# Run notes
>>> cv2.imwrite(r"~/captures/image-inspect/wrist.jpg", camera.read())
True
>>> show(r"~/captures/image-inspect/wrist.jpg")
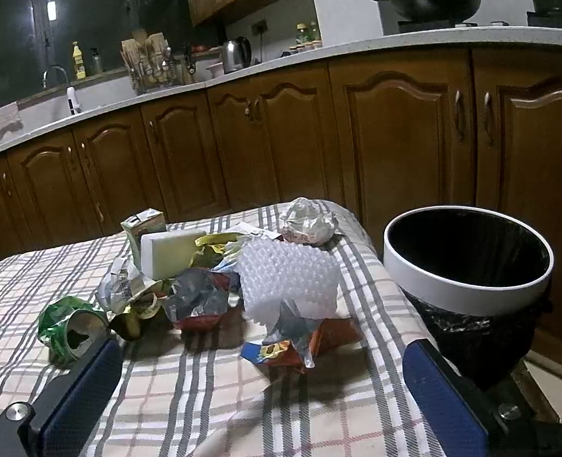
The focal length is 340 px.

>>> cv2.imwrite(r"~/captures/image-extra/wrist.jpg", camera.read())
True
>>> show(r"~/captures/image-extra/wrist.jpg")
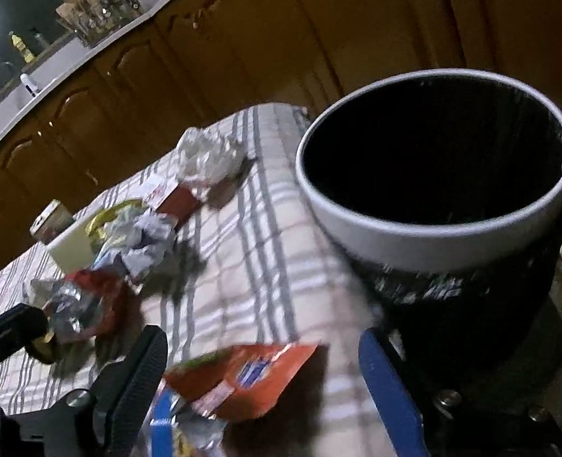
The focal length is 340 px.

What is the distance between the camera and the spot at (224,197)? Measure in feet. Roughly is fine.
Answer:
1ft.
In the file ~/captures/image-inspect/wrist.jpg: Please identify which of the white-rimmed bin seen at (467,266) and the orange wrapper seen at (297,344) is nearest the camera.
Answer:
The orange wrapper.
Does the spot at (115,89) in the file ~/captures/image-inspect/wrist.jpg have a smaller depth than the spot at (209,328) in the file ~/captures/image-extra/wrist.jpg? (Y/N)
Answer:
N.
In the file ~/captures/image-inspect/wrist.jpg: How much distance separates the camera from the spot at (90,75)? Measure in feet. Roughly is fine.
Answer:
5ft.
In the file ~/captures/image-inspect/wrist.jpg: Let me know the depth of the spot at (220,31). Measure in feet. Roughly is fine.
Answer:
7ft.
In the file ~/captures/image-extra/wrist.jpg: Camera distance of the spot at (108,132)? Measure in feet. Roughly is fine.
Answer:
4ft.
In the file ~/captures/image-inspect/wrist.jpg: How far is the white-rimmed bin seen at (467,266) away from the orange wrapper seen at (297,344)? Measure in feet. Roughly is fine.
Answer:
1ft.
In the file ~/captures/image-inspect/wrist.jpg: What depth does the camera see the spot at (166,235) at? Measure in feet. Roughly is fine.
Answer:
1ft.
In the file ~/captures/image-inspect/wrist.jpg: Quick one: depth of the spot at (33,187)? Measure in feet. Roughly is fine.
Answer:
4ft.
